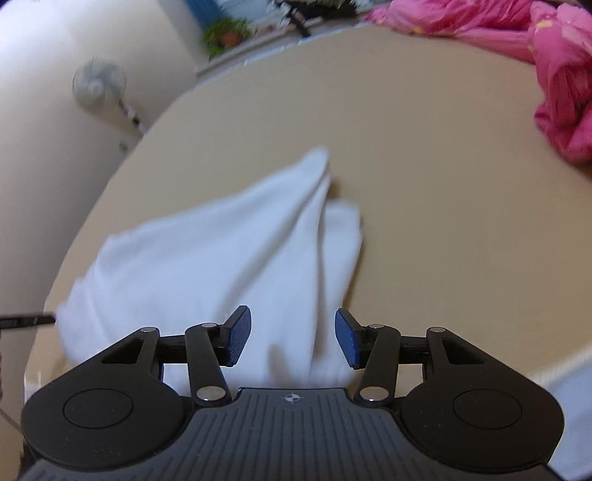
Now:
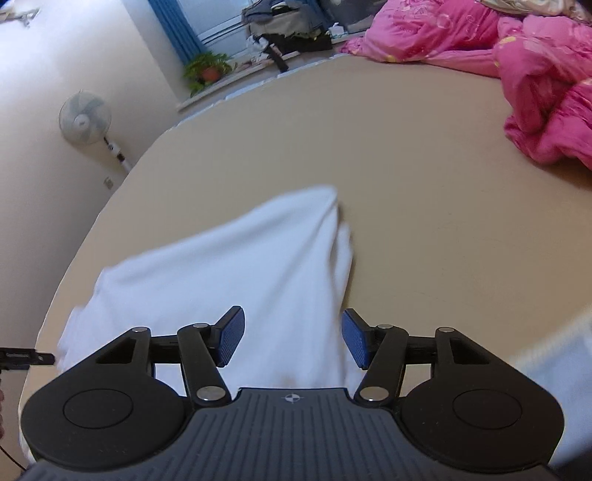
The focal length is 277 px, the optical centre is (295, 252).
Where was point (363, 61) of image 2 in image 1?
[388, 32]
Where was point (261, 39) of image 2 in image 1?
[283, 4]
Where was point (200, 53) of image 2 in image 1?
[220, 17]
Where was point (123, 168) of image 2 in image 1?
[138, 132]
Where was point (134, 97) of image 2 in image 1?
[150, 61]
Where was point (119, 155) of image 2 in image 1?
[135, 119]
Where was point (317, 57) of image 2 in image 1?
[341, 25]
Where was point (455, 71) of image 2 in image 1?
[484, 51]
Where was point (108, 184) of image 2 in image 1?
[123, 147]
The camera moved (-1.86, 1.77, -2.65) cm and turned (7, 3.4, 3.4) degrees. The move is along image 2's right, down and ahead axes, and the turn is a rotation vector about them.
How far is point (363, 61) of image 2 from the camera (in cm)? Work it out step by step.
Match in image 1: (388, 32)
Lens distortion: too large to triangulate
Estimated depth: about 97.9 cm
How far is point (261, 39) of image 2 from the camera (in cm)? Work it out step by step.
Match in image 1: (283, 4)
Lens distortion: too large to triangulate
Estimated depth: about 153.0 cm
